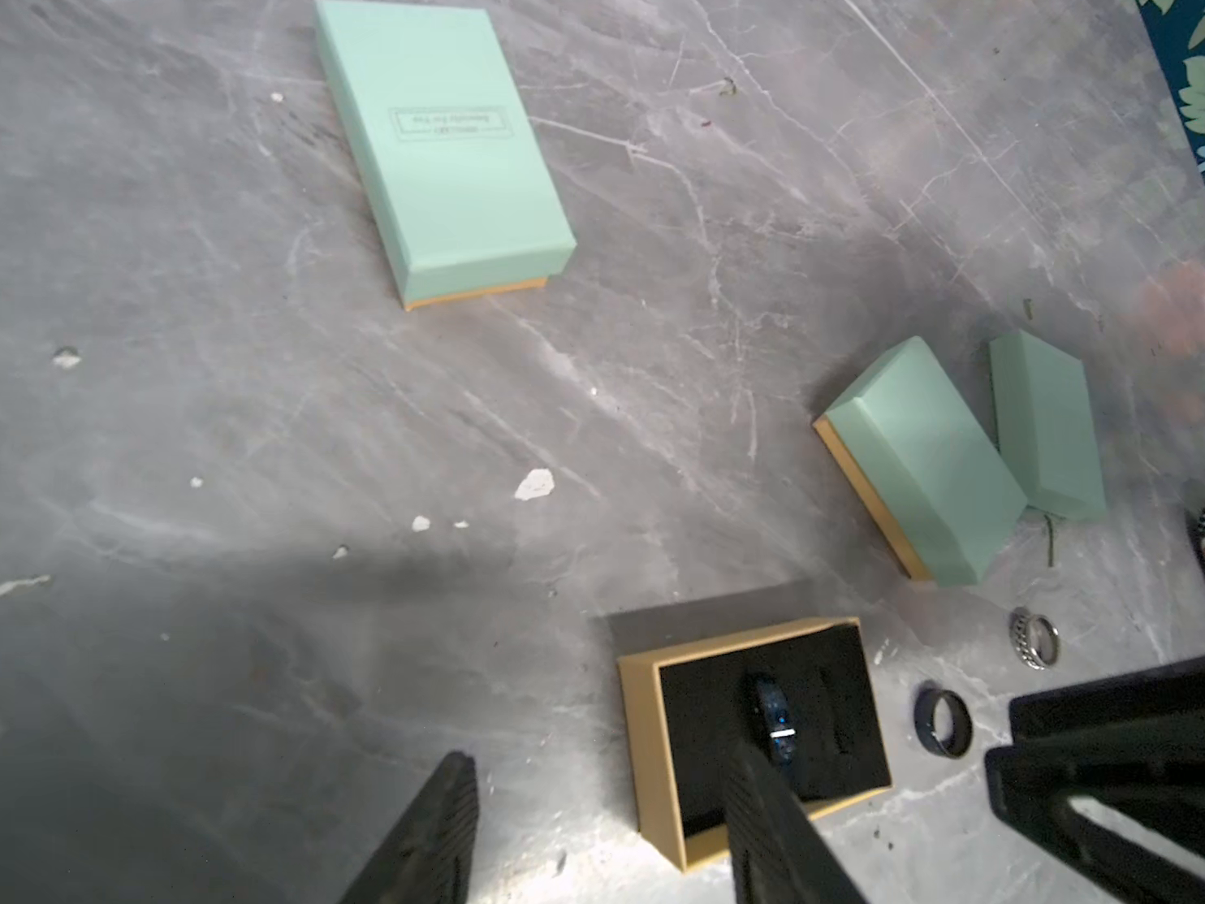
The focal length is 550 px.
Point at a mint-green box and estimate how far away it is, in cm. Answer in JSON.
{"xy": [462, 194], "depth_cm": 15.3}
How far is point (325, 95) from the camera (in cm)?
17.4
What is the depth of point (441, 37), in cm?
16.1
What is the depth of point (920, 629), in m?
0.221
